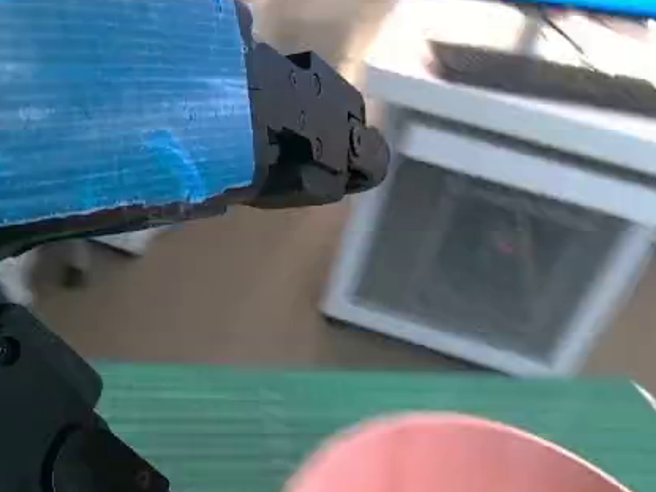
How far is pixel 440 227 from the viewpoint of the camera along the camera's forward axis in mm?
1451

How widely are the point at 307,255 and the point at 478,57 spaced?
865 millimetres

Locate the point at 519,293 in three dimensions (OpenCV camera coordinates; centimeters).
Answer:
(44.2, 11.2, 149.7)

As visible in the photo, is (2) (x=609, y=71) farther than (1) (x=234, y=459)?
Yes

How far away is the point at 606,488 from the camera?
317 mm

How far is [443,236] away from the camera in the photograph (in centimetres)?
146.4

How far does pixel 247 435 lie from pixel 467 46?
1.039m

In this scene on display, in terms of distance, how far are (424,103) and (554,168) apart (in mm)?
248

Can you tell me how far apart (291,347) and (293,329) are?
0.067 metres

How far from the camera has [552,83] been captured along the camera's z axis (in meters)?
1.151

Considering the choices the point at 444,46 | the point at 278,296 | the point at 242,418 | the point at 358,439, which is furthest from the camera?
the point at 278,296

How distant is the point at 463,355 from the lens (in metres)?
1.593

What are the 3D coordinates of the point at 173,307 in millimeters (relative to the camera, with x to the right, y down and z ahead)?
(-391, 155, 1533)

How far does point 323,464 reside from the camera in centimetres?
27.5

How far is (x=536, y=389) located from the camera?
505 mm

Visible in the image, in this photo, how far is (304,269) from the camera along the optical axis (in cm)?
182.5

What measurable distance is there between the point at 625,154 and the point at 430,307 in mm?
624

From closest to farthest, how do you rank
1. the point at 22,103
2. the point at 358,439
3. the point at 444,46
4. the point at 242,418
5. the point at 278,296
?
the point at 22,103 < the point at 358,439 < the point at 242,418 < the point at 444,46 < the point at 278,296

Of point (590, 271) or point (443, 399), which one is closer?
point (443, 399)

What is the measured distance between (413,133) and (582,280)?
0.595m

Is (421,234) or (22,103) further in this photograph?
(421,234)

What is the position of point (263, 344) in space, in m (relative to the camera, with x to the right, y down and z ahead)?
(-0.159, 0.240, 1.503)

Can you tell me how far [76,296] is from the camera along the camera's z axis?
4.852ft
